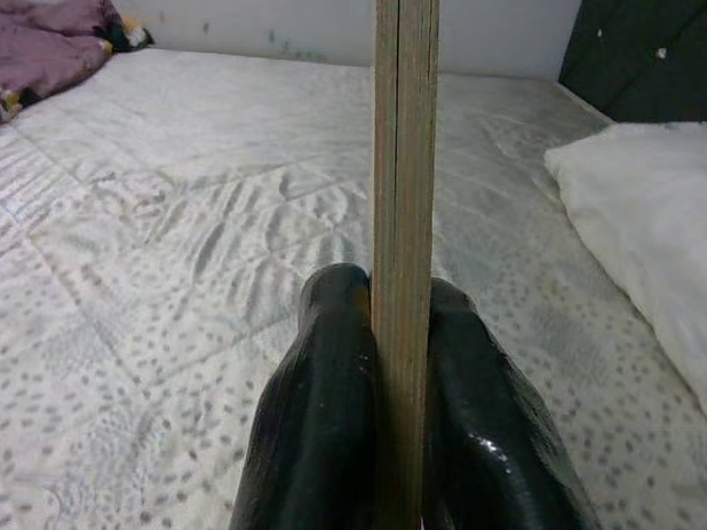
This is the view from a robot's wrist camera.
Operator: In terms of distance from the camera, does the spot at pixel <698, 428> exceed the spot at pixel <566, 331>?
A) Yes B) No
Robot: B
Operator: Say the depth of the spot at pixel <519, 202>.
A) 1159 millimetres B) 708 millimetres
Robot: B
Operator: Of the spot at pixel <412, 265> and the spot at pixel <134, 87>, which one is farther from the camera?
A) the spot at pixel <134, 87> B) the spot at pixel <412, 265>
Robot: A
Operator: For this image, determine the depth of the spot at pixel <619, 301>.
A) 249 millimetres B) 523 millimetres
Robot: B
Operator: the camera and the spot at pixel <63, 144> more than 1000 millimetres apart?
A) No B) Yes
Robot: A
